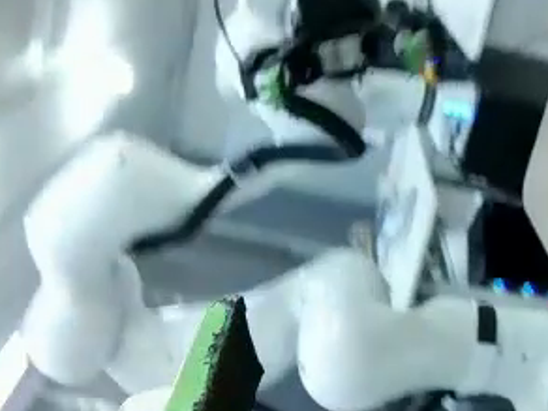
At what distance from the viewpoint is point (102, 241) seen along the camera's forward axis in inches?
29.62

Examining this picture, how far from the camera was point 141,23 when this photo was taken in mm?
4553

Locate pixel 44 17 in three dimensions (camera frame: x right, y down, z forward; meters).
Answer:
(-1.170, -0.894, 3.209)

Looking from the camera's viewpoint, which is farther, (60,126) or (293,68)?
(60,126)

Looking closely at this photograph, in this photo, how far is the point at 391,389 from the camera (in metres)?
0.683

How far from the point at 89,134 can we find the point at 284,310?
3.606m

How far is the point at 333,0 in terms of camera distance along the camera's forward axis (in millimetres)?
508

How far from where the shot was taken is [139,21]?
14.751ft

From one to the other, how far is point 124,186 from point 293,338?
0.252 m

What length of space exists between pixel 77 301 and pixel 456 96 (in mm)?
1337

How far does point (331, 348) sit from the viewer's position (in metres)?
0.674

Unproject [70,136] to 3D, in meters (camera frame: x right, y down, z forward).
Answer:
(-1.189, -0.378, 3.860)

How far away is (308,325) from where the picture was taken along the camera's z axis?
710mm

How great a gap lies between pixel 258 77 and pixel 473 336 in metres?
0.395

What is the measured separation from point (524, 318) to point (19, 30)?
112.88 inches

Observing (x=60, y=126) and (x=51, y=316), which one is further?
(x=60, y=126)

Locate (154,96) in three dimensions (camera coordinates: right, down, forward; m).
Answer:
(-0.933, -0.818, 5.209)

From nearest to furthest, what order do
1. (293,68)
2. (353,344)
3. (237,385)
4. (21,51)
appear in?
(237,385) → (293,68) → (353,344) → (21,51)

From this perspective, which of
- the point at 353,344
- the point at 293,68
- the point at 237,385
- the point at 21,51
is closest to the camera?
the point at 237,385

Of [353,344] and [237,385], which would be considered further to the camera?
[353,344]

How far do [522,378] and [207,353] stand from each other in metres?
0.702

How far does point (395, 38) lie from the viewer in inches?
20.22

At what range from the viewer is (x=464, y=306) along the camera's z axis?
2.412ft
